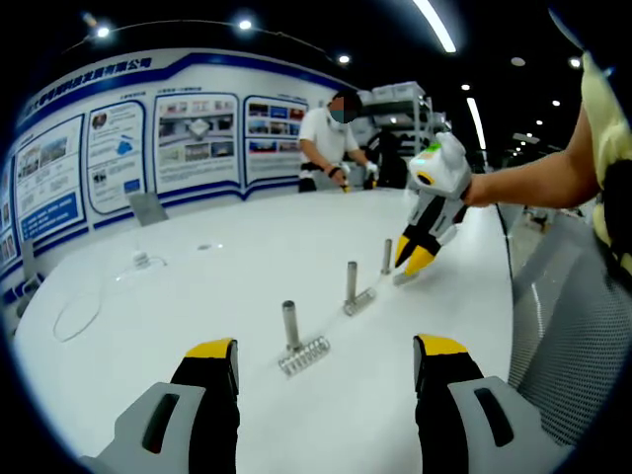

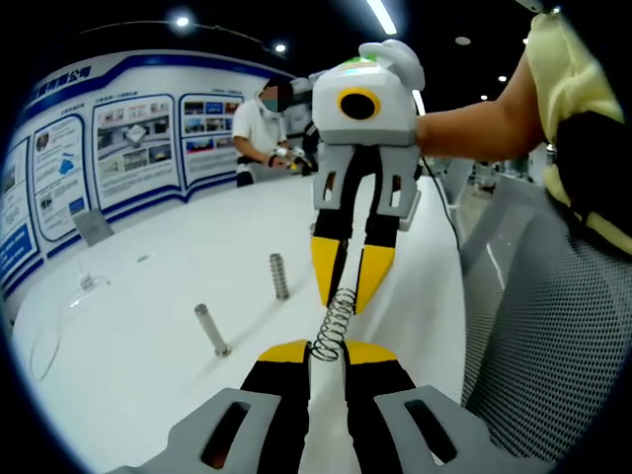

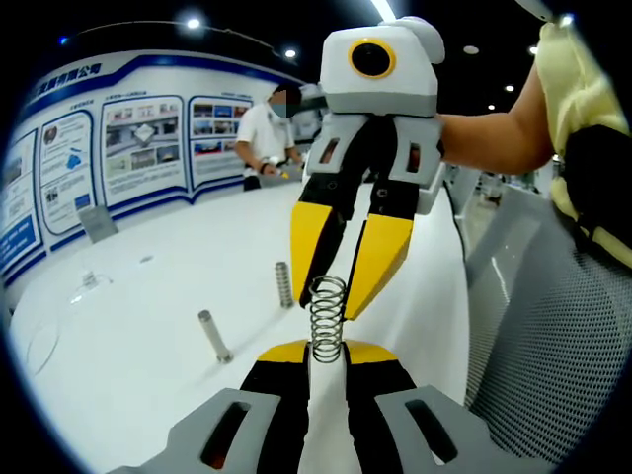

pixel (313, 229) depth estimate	0.09 meters
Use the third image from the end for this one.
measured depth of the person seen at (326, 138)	1.30 meters
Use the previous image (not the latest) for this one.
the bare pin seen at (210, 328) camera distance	0.15 meters
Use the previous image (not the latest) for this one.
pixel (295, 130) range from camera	2.65 meters
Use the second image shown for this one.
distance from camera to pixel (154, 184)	1.53 meters
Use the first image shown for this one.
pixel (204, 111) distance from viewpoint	1.58 meters
